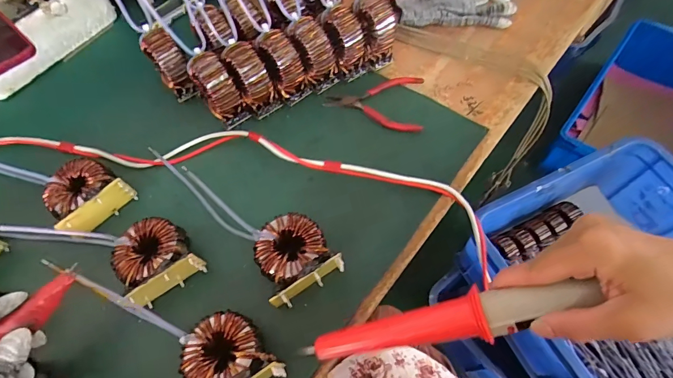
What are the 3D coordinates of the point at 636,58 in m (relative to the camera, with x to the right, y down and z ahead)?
(0.832, -0.364, 1.038)

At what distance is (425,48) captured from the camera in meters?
0.513

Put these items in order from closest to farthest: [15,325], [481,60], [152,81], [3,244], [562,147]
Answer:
[15,325] < [3,244] < [481,60] < [152,81] < [562,147]

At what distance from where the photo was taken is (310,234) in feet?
1.197

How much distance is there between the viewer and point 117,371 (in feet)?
1.156

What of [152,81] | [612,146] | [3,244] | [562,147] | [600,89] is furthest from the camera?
[600,89]

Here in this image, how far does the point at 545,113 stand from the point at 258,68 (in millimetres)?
375

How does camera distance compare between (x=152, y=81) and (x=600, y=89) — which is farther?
(x=600, y=89)

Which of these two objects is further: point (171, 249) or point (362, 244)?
point (362, 244)

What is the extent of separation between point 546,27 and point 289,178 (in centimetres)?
41.2

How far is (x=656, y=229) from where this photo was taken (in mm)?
749

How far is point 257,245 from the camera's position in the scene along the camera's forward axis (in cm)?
36.5

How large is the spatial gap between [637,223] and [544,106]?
48.9 cm

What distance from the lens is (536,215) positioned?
0.823 meters

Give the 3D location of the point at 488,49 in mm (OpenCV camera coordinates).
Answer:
(203, -186, 499)

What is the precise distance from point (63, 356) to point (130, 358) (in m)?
0.063

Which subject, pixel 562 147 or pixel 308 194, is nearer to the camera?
pixel 308 194

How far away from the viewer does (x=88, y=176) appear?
0.409m

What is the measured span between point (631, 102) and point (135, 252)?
4.101 ft

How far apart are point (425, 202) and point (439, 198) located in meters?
0.020

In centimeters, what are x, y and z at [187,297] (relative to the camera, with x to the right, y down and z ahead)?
(-15.3, 11.1, 38.3)

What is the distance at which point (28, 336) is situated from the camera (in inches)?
11.89

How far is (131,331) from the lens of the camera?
0.367 meters
